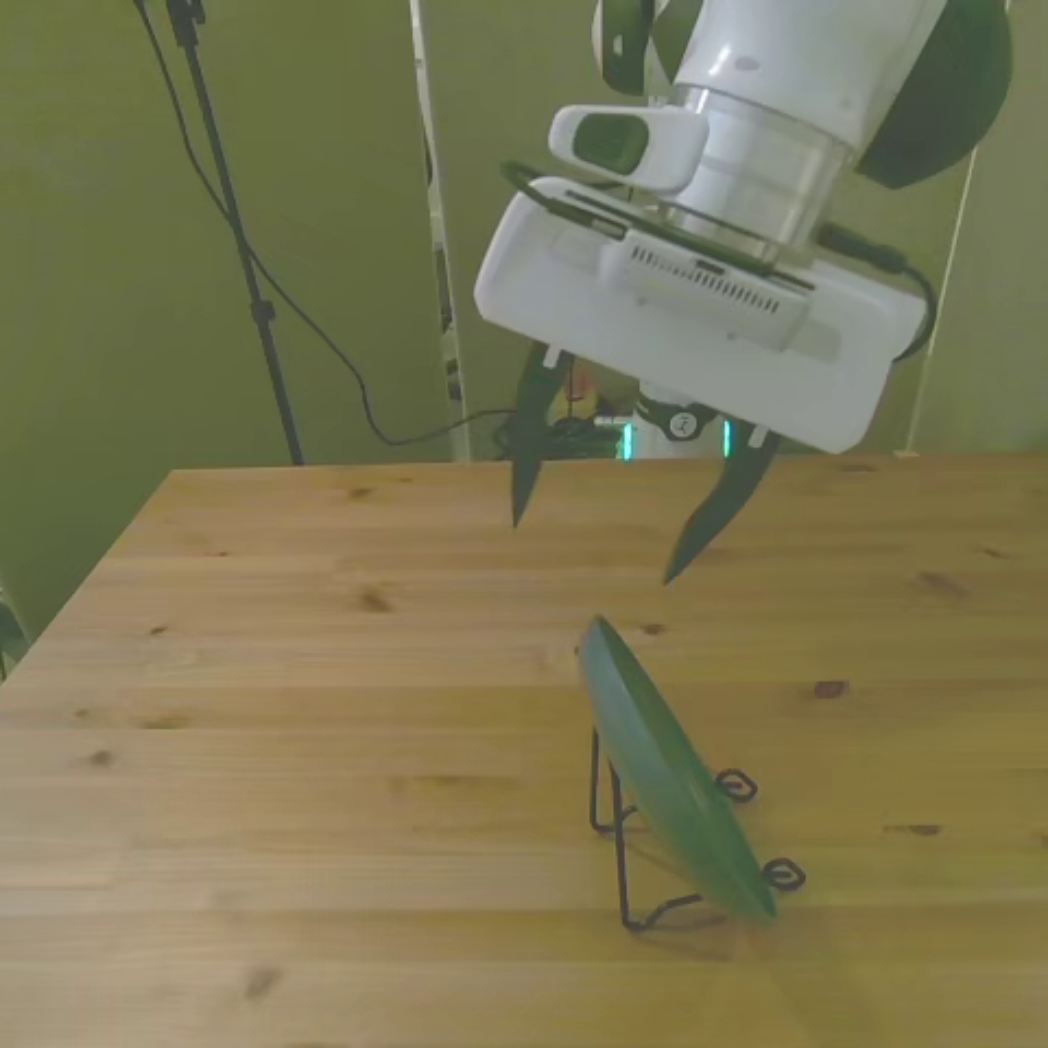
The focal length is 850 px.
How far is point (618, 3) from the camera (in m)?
0.733
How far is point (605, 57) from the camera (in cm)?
76.7
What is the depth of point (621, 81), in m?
0.782
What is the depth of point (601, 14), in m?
0.756
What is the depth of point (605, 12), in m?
0.746
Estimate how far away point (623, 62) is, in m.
0.760
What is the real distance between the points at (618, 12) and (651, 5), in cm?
2.8
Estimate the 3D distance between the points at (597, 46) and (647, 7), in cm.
6.2
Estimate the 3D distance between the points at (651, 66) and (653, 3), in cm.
4.9
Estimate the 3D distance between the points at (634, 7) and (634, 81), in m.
0.063
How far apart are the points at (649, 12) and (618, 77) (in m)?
0.060
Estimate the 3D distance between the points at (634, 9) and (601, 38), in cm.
4.3
